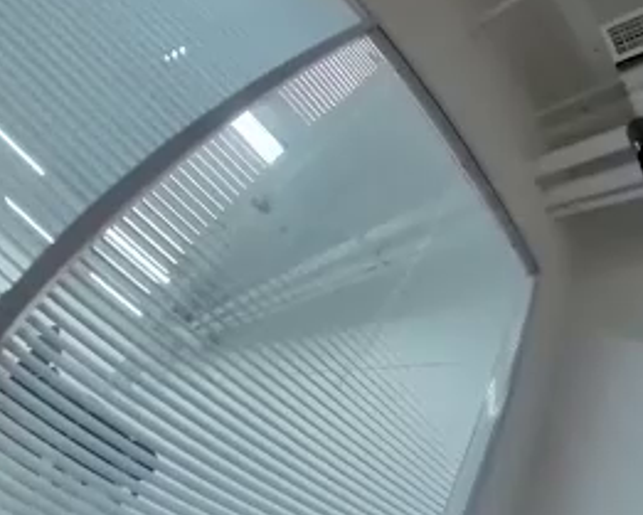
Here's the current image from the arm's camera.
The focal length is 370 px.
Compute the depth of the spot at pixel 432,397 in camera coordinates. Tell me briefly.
I'd say 30.0 inches.
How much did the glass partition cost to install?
Can't tell from the photo
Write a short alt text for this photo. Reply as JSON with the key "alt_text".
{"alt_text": "Tilted view of a framed glass partition with slatted blinds, next to a pale wall and ceiling"}
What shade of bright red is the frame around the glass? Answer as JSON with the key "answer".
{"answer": "The frame isn't red; it is grey."}
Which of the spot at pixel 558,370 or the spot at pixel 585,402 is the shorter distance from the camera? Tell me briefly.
I'd say the spot at pixel 585,402.
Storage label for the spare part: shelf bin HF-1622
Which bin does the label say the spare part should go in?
HF-1622
